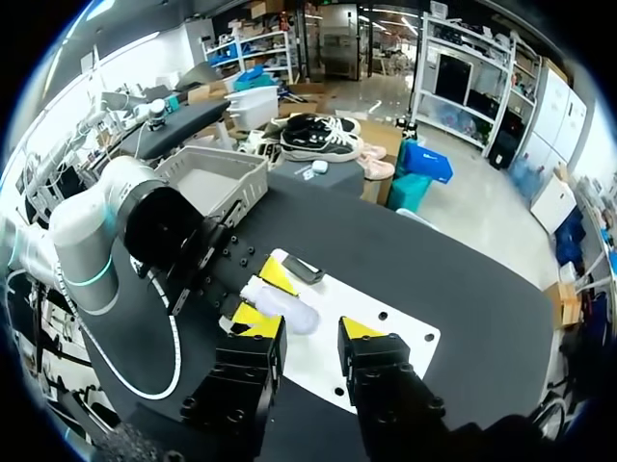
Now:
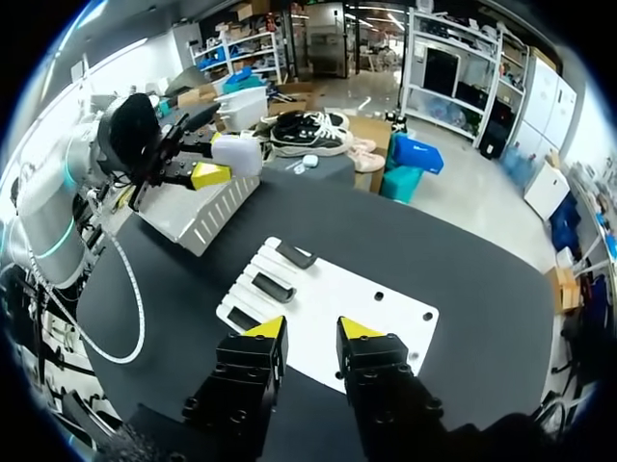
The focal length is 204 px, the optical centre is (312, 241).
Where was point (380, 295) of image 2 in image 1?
[384, 314]
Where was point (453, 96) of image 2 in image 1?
[464, 104]
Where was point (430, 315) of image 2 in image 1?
[432, 336]
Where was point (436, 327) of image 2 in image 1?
[437, 347]
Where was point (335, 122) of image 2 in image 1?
[347, 128]
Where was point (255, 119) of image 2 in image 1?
[265, 119]
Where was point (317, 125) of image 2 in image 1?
[328, 130]
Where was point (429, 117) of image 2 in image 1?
[440, 124]
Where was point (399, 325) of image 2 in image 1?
hidden
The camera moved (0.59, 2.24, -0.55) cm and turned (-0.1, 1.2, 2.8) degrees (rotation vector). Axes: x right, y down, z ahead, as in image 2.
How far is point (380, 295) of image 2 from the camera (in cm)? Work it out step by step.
In image 1: (384, 314)
Lens distortion: too large to triangulate
Estimated depth ≈ 26.6 cm
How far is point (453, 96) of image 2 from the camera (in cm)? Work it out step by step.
In image 1: (464, 104)
Lens distortion: too large to triangulate
Estimated depth ≈ 161.6 cm
